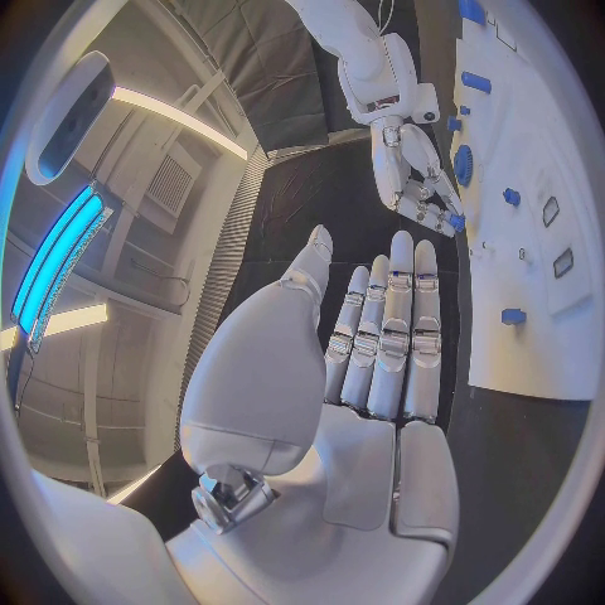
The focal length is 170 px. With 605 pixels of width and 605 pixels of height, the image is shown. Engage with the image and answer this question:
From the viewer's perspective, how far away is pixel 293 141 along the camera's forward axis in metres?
1.145

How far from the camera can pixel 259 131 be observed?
3.604ft

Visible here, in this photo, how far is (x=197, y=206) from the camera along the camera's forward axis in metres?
1.607

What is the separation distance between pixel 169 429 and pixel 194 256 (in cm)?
140.6

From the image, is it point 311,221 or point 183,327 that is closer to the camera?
point 311,221

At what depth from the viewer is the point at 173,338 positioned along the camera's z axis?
1.439 metres

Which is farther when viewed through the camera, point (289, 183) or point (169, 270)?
point (169, 270)

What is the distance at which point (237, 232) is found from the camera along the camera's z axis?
4.262 feet

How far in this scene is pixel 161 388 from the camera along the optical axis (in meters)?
1.365

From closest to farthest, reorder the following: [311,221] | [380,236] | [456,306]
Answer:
[456,306]
[380,236]
[311,221]

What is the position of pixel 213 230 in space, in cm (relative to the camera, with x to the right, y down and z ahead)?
(-90.4, -59.5, 149.1)

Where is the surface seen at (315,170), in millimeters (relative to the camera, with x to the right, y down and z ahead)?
(76, -742, 1040)

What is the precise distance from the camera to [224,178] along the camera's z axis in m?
1.627

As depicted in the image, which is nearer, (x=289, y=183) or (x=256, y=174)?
(x=289, y=183)

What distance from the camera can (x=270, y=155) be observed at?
1369 mm

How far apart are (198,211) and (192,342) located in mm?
1170

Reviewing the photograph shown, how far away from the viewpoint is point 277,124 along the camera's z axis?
1.040 metres

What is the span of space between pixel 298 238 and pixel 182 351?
134.0 centimetres

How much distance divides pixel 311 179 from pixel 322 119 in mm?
425

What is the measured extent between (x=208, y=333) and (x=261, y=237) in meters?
0.718

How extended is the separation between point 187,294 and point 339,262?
58.55 inches

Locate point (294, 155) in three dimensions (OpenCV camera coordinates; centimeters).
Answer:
(-8.6, -97.9, 119.5)

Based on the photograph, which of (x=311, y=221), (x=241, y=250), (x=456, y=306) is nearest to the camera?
(x=456, y=306)
